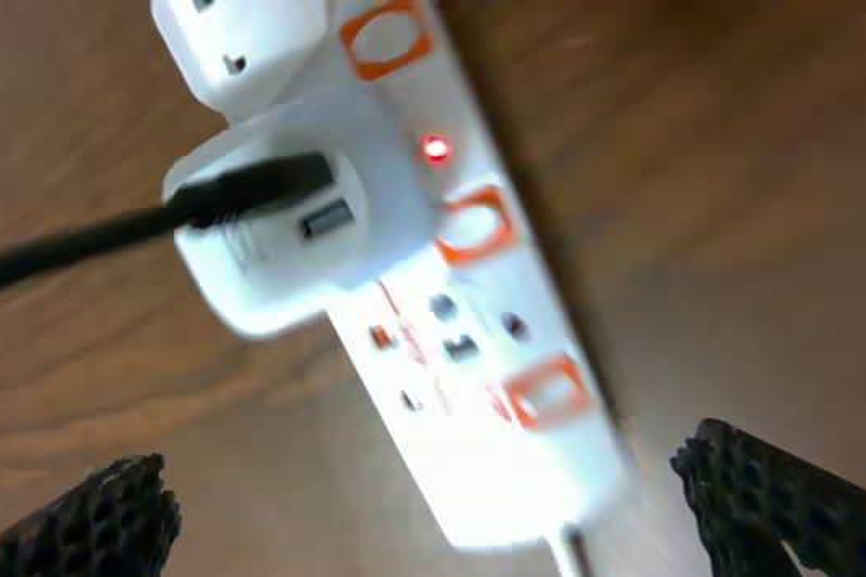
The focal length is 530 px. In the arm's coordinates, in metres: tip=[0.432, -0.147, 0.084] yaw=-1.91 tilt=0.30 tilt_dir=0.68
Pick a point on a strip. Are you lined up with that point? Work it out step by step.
Strip: pixel (441, 278)
Where the gripper would land: (458, 353)
Offset right in the picture ≈ -0.006 m
Offset up in the picture ≈ 0.022 m
Picture right, in the arm's axes = (cos(yaw), sin(yaw)) = (cos(-1.91), sin(-1.91)) = (-0.333, -0.943)
Picture up, in the arm's axes = (-sin(yaw), cos(yaw)) = (0.943, -0.333)
Move = offset right × picture right + offset up × picture up = -0.006 × (-0.333, -0.943) + 0.022 × (0.943, -0.333) = (0.023, -0.002) m
Goal = tip + move = (0.432, -0.147) + (0.023, -0.002) = (0.455, -0.149) m
Distance to move = √(0.023² + (-0.002)²) = 0.023 m
Lined up (within 0.02 m)? 0.023 ≥ 0.02, so no
